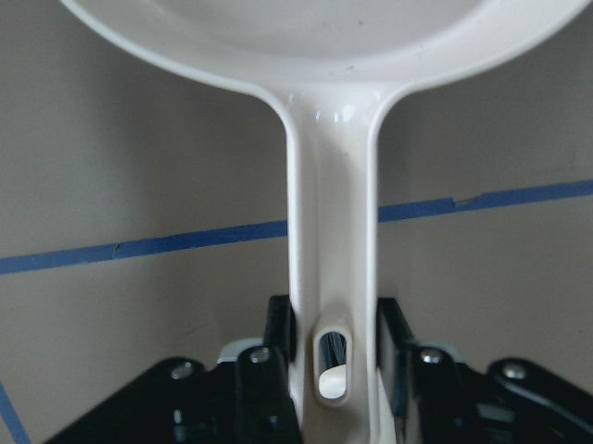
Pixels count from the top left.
### Which has the larger depth value, the spot at x=313, y=345 or the spot at x=156, y=355?
spot at x=156, y=355

### Which has the larger depth value, the spot at x=134, y=302 or the spot at x=335, y=92?
spot at x=134, y=302

### Which has the larger depth value, the spot at x=85, y=289 or the spot at x=393, y=414?
spot at x=85, y=289

### The spot at x=208, y=189 is how far from the camera (m)? Leave out the unit.
0.230

